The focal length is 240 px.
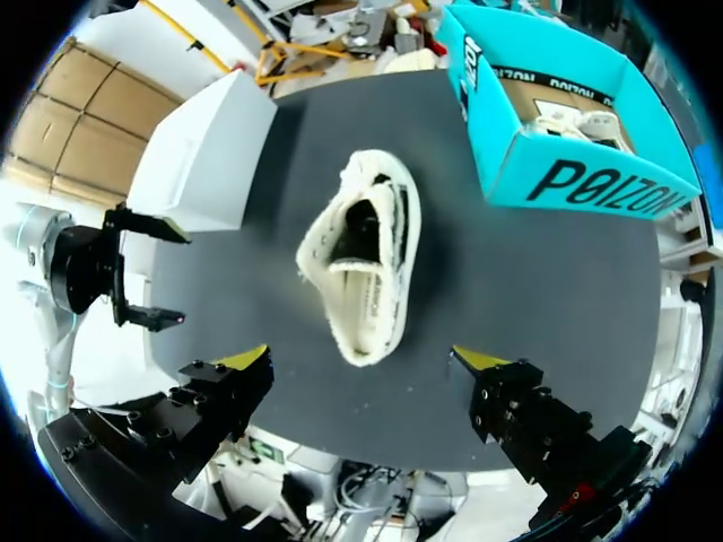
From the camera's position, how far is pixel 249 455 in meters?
1.136

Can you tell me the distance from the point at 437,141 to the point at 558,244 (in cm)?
22.4

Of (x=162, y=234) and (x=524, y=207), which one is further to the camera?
(x=524, y=207)

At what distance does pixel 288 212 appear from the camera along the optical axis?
0.362 meters

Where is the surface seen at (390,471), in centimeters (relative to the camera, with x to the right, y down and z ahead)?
(12.7, 90.5, 77.2)

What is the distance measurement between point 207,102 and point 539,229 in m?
0.642

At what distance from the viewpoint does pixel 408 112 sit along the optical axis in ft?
1.065

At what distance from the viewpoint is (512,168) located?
181 millimetres

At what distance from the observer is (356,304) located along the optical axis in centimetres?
27.6

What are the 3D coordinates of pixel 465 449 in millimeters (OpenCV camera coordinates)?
(144, 252, 236)

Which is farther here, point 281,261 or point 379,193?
point 281,261

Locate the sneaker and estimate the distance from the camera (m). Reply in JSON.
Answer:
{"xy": [362, 260], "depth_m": 0.231}

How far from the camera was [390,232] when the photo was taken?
208 millimetres

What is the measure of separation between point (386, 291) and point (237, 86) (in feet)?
1.448

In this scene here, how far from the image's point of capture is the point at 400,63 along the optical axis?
989mm

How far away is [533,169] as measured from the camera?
17.1 cm

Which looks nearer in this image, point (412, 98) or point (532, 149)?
point (532, 149)

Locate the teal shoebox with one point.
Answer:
(565, 124)

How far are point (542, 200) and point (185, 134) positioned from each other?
0.739m
